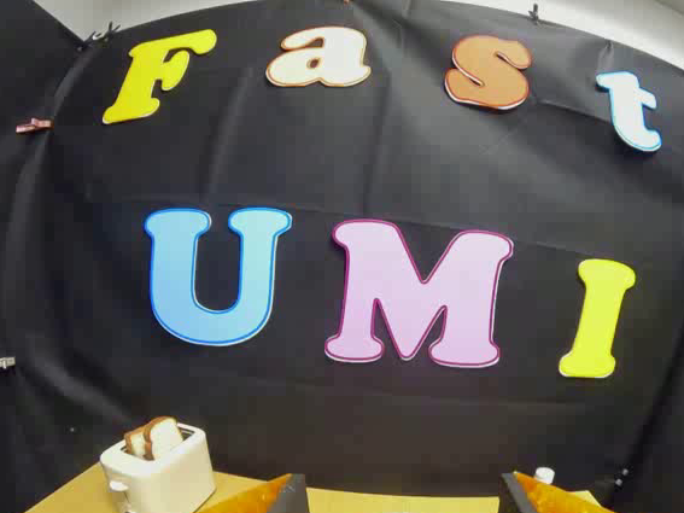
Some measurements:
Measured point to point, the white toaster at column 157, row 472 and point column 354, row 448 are 42 cm apart.
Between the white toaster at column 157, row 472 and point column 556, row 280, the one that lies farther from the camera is point column 556, row 280.
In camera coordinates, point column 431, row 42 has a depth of 77 cm.
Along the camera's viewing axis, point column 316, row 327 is 76 cm out.
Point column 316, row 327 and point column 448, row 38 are 80 cm apart.
